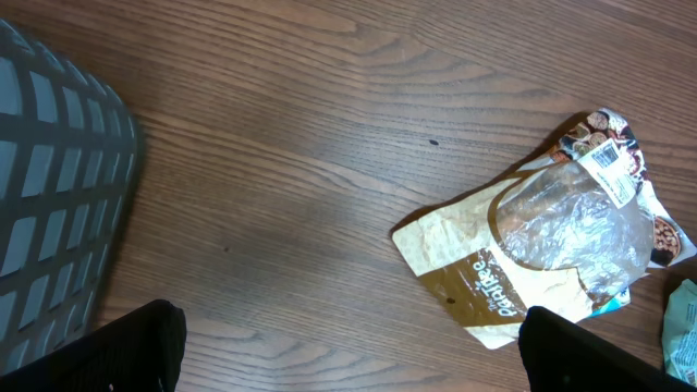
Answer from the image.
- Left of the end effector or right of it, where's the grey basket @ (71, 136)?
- Left
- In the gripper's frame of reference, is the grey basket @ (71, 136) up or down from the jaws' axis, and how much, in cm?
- Up by 2.0 centimetres
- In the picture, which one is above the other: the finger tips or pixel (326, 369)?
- The finger tips
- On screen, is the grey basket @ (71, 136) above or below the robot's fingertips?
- Above
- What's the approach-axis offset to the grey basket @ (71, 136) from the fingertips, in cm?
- 10.6 centimetres
